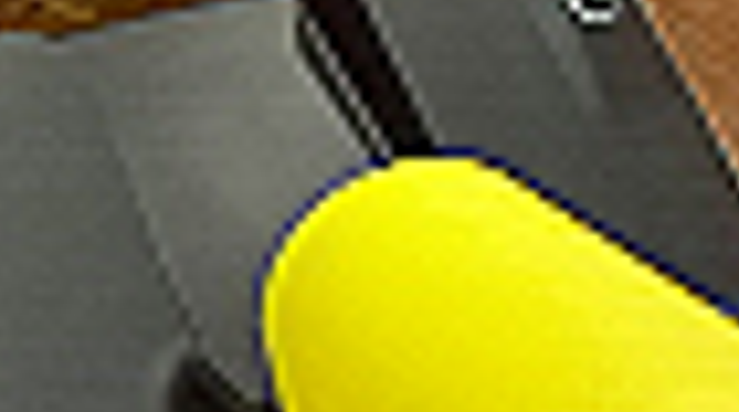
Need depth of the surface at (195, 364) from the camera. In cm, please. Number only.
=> 46.6
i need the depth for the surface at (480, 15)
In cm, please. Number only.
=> 65.3
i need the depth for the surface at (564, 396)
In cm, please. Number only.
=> 13.1
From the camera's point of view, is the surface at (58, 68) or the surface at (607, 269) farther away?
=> surface at (58, 68)
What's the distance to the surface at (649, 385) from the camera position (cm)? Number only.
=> 12.9
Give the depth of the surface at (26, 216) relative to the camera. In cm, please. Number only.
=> 44.5
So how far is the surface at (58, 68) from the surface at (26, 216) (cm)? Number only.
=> 8.1
